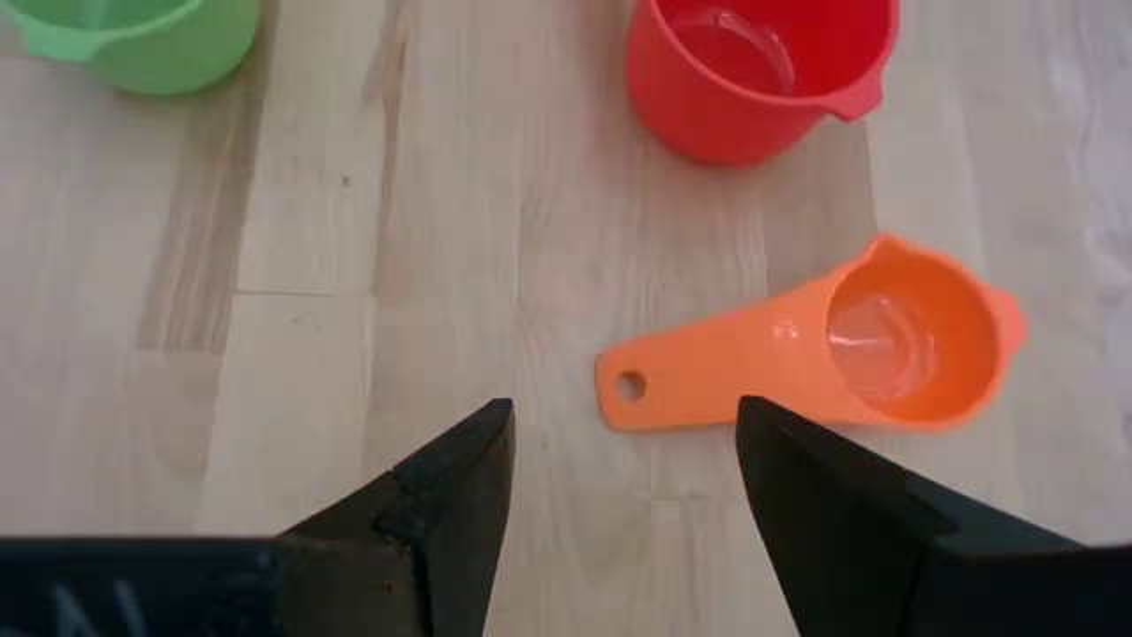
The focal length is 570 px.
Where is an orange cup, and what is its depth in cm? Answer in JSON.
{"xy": [881, 345], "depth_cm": 20.3}
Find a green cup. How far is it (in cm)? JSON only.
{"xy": [160, 46], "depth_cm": 17.1}
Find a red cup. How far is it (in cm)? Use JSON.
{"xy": [745, 68], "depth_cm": 22.7}
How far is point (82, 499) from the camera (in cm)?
16.9
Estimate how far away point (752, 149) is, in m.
0.196
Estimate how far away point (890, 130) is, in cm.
23.5
